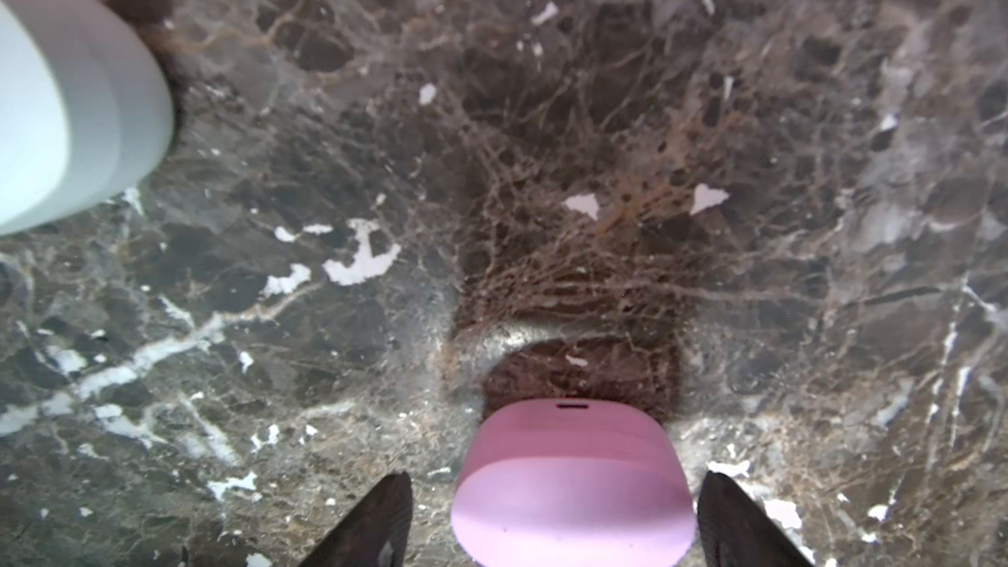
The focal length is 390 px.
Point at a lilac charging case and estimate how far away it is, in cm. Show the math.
Position in the image: (573, 499)
Edge pixels: (456, 491), (688, 491)
Size in the image = 688 - 456 = 232 px
Physical size ≈ 5.2 cm
Distance from the camera = focal length * physical size / size in the image = 390 * 5.2 / 232 = 8.7 cm
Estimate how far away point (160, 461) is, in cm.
12.7
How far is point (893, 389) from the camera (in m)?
0.10
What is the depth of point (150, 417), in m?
0.12
